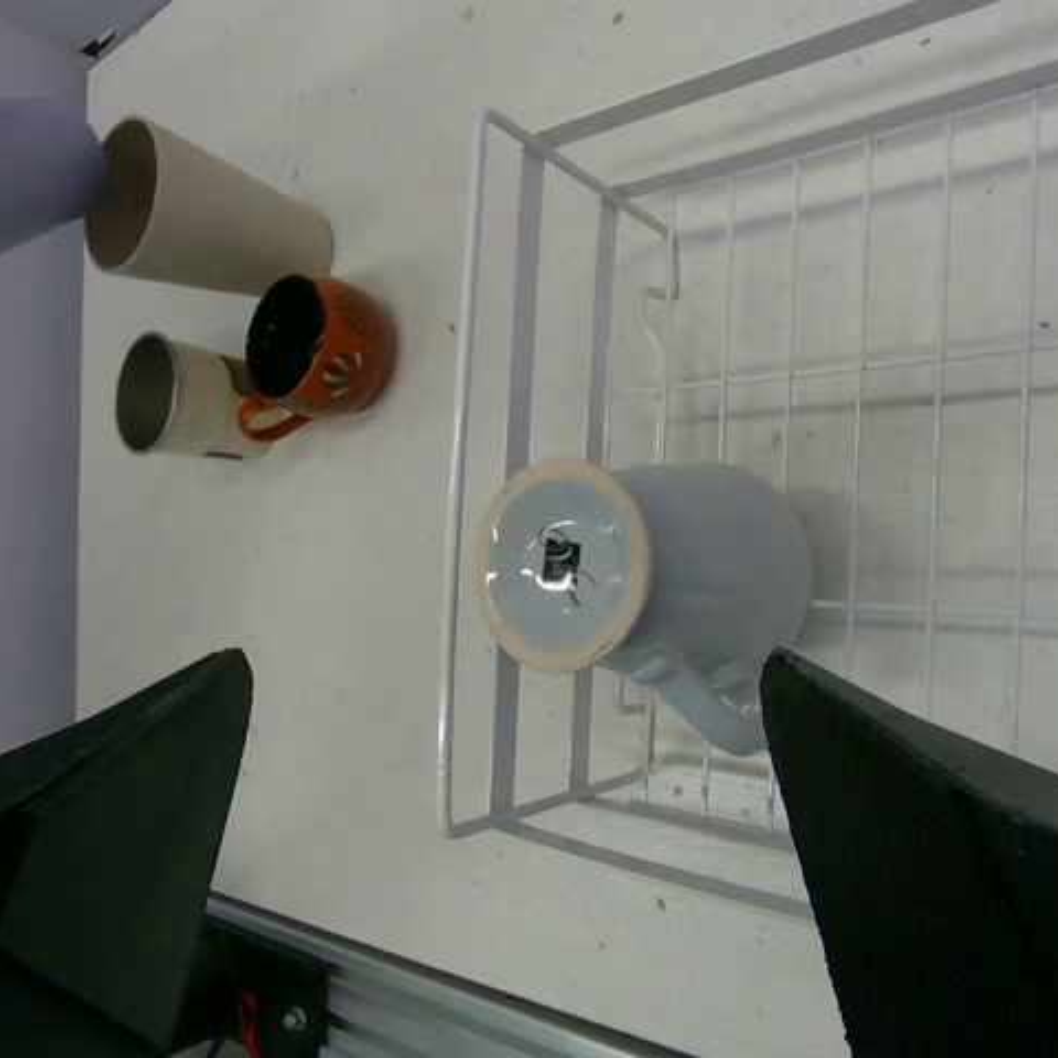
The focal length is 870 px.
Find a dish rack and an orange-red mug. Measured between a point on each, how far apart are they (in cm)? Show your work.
Dish rack: pixel (918, 309), depth ~ 33.5 cm
Orange-red mug: pixel (340, 380), depth ~ 48.5 cm
Offset across the image ~ 25.3 cm
Depth offset = 48.5 - 33.5 = 15.0 cm
Distance = sqrt(offset across the image**2 + depth offset**2) = sqrt(25.3**2 + 15.0**2) = 29.4 cm
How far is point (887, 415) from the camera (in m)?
0.340
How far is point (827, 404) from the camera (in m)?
0.355
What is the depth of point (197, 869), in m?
0.122
